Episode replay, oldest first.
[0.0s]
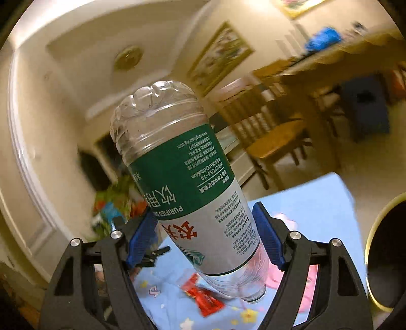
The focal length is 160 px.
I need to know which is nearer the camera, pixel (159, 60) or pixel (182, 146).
Of pixel (182, 146) and pixel (159, 60), the one nearer the lens is pixel (182, 146).
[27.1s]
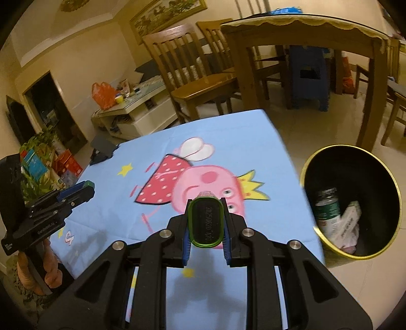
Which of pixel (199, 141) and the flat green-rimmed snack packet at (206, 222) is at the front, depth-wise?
Between pixel (199, 141) and the flat green-rimmed snack packet at (206, 222), the lens is nearest to the flat green-rimmed snack packet at (206, 222).
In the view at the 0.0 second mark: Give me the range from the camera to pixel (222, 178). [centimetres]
Relative to the camera, pixel (222, 178) sits at a depth of 8.9 cm.
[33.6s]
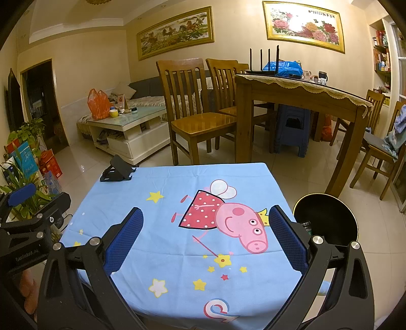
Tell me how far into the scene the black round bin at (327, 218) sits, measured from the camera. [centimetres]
The black round bin at (327, 218) is at a depth of 39.4 cm.
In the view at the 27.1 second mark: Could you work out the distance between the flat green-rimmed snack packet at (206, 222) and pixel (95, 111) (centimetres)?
The Euclidean distance from the flat green-rimmed snack packet at (206, 222) to pixel (95, 111) measures 356.7 cm.
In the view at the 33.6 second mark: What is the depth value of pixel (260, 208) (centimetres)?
Relative to the camera, pixel (260, 208) sits at a depth of 36.6 cm.
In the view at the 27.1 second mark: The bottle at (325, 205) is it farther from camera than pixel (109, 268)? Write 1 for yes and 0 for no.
1
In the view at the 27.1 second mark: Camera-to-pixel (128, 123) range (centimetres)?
From the look of it, pixel (128, 123) is 134.9 cm from the camera.
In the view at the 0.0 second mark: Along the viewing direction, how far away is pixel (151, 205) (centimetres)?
Pixel (151, 205) lies at roughly 8.7 cm from the camera.
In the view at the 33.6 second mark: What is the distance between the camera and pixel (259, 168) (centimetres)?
The estimated depth of pixel (259, 168) from the camera is 50.7 cm.
